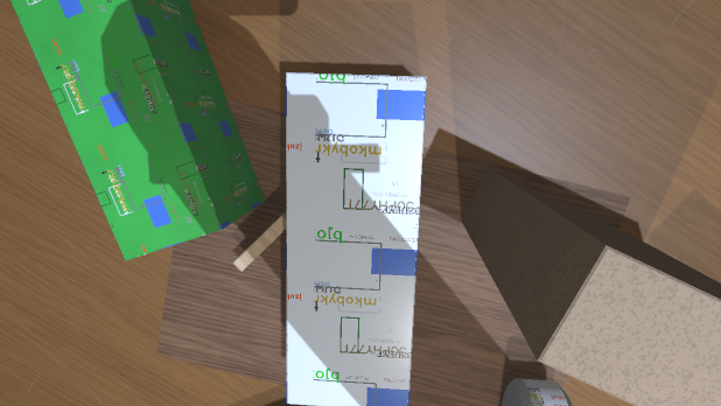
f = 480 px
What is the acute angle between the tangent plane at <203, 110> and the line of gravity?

0 deg

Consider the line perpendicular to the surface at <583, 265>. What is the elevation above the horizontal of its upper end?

0 deg

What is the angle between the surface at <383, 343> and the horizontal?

0 deg

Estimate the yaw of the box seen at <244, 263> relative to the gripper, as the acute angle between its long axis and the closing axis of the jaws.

42 deg

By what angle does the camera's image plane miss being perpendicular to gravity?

12 deg

